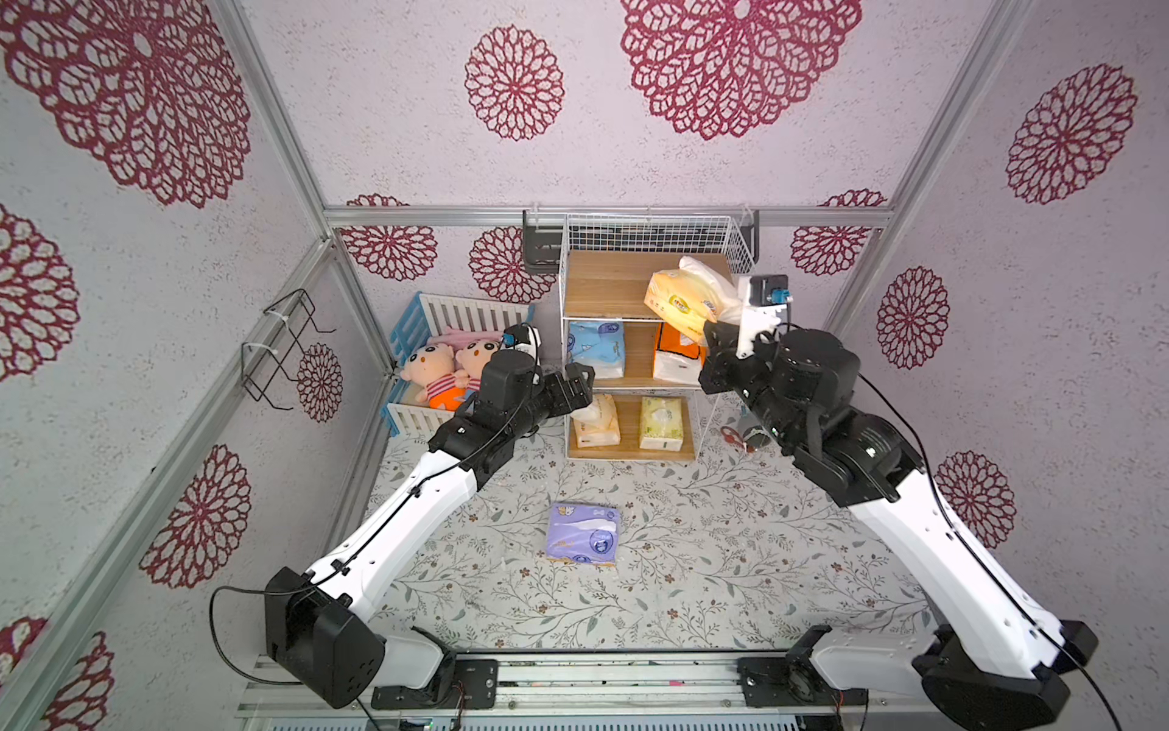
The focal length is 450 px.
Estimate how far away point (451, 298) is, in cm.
109.9
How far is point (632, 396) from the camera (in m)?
1.16
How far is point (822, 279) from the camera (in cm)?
110.3
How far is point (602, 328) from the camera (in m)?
0.91
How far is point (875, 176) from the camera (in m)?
0.92
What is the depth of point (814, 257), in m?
1.06
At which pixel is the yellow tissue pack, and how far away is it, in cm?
(692, 295), 61.3 cm
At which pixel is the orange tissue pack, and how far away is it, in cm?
(671, 363), 80.7 cm
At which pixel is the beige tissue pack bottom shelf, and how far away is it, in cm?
(596, 424), 103.1 cm
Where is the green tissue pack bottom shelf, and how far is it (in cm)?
(662, 418), 103.2 cm
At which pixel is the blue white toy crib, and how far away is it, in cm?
(448, 312), 112.0 cm
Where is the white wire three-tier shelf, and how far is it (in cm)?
(644, 295), 67.8 cm
